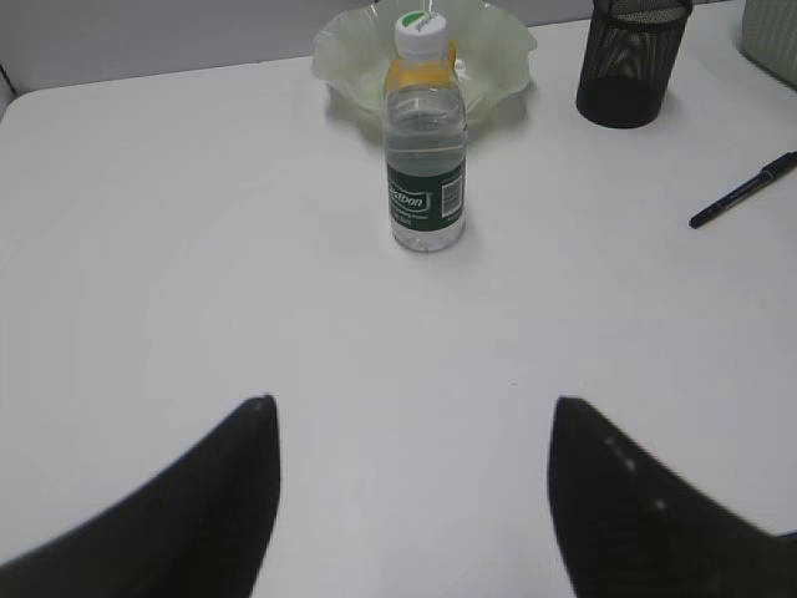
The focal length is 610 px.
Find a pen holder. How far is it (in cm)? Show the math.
Position in the image: (635, 34)
Opposite edges: (585, 52), (672, 67)
Apparent size = sqrt((672 - 585)^2 + (67 - 52)^2) = 88 px
Physical size ≈ 7.6 cm
Depth = focal length * physical size / apparent size = 610 * 7.6 / 88 = 52.7 cm
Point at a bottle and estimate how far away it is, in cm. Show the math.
Position in the image: (425, 106)
Opposite edges: (385, 131), (466, 131)
Apparent size = 466 - 385 = 81 px
Physical size ≈ 5.5 cm
Depth = focal length * physical size / apparent size = 610 * 5.5 / 81 = 41.4 cm
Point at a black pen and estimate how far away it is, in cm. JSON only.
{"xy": [773, 171], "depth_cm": 51.2}
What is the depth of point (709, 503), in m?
0.08
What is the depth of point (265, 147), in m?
0.58
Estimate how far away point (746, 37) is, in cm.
63.2
